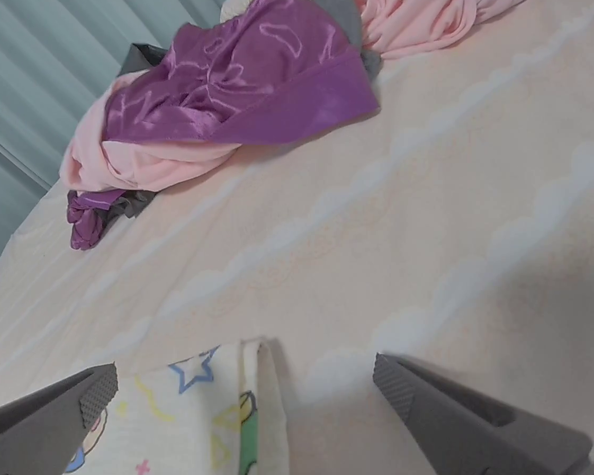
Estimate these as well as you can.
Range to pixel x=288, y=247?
Maybe 14.7 centimetres.
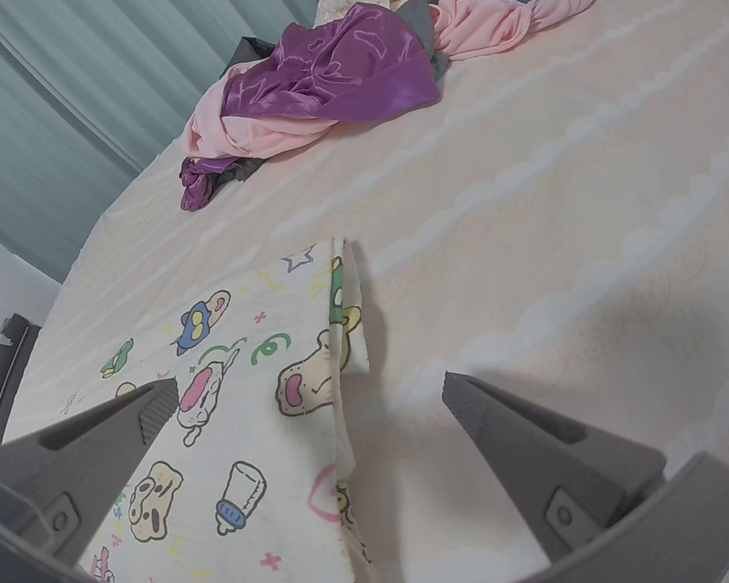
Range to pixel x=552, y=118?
Maybe 15.7 centimetres.
